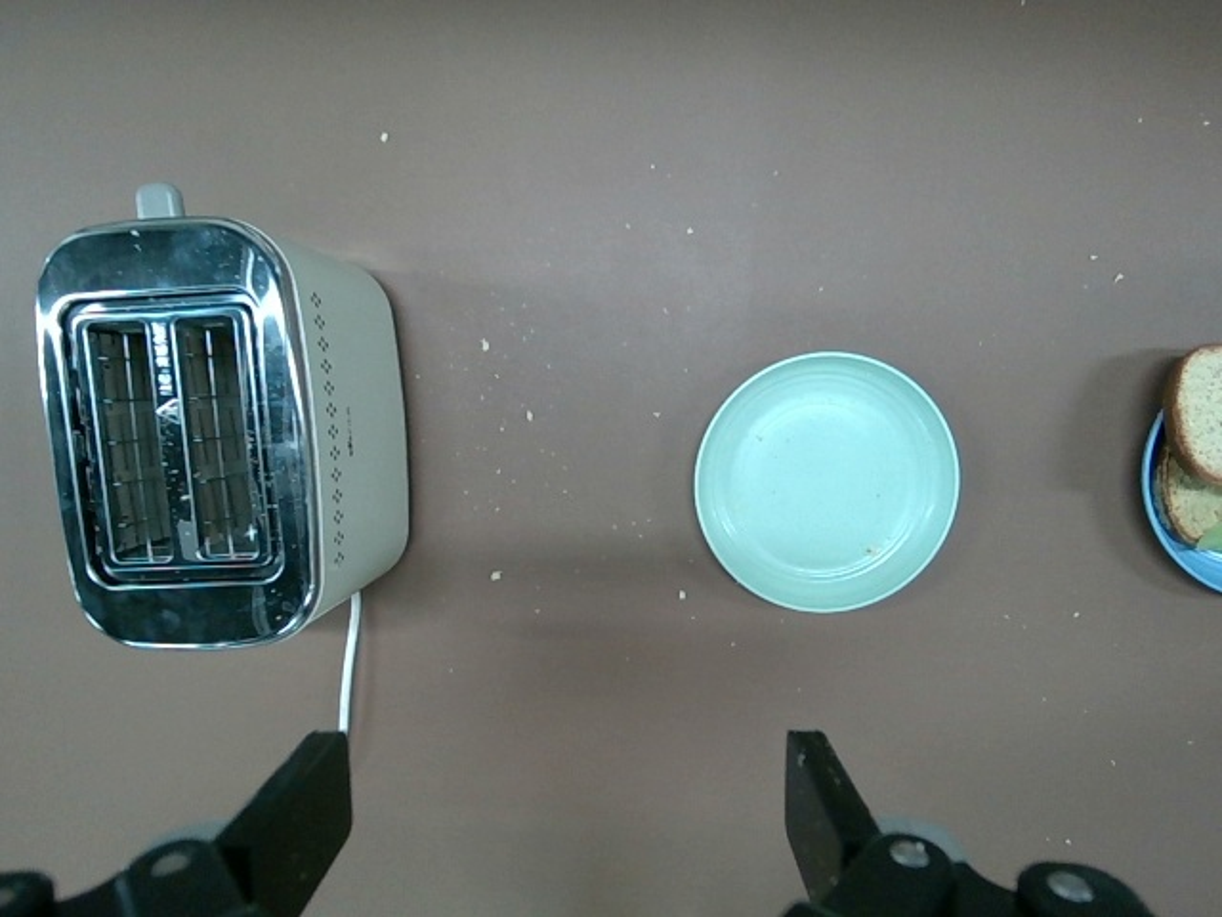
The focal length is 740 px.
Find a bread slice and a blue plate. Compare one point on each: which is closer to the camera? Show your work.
Bread slice: at (1194, 390), depth ≈ 51.3 cm
Blue plate: at (829, 459), depth ≈ 57.4 cm
Depths: 51.3 < 57.4
Closer to the camera: bread slice
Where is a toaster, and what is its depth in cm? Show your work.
Location: (218, 362)
Edges: (210, 218), (240, 645)
Span in the image = √((240 - 210)² + (645 - 218)²) = 428 px
Real span ≈ 24.2 cm
Distance from the camera = focal length × real span / span in the image = 740 × 24.2 / 428 = 41.8 cm
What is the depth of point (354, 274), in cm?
52.3
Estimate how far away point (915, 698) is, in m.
0.60
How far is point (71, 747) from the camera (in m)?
0.64
